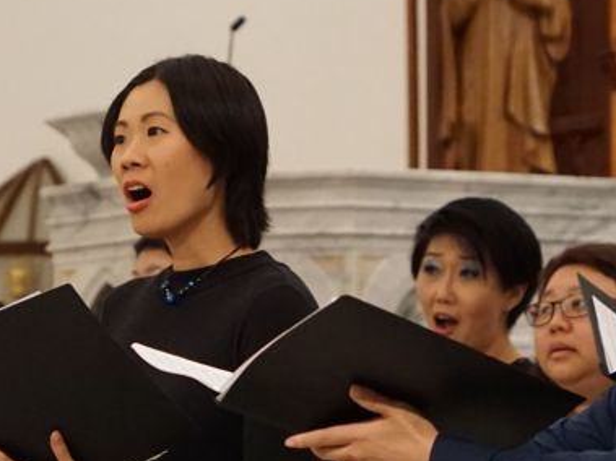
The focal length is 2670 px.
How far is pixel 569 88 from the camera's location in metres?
8.31

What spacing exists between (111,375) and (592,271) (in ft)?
4.73

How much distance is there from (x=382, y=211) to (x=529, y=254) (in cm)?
178

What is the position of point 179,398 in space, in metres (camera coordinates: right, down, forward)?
(-0.16, 0.21, 3.40)

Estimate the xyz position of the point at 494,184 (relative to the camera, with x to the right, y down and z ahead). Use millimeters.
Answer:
(460, -114, 6575)

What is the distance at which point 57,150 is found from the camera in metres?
10.5

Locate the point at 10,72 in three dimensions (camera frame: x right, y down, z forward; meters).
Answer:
(-1.21, -0.64, 10.87)

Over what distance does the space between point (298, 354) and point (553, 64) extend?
549 centimetres

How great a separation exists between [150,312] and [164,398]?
306mm

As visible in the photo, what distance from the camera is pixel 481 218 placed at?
4.43 m

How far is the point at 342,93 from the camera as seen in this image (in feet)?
30.3

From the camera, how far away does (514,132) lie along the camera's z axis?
8207mm

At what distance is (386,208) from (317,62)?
3163mm

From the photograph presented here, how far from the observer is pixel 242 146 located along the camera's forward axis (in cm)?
355

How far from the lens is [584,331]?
4284 mm

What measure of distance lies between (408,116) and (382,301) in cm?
246

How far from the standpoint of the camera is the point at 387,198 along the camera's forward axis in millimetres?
6232

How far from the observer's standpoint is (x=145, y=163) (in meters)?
3.50
